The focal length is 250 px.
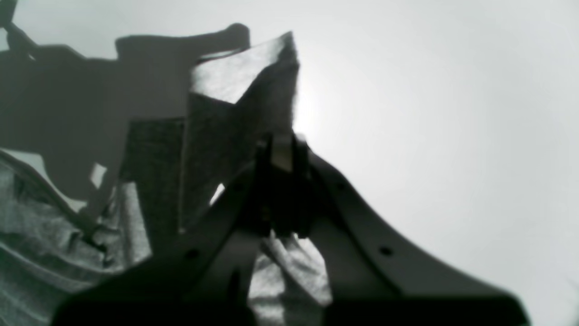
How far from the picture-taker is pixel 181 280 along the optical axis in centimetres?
5.0

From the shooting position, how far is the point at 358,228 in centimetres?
6.6

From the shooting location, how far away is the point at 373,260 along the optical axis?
55 millimetres

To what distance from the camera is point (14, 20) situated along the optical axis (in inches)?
7.35

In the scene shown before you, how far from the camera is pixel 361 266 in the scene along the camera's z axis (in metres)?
0.06

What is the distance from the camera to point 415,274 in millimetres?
52

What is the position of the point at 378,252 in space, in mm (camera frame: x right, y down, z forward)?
(21, 21, 58)

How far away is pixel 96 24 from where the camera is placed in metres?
0.18

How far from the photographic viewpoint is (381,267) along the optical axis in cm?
5.4

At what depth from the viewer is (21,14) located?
18.7cm
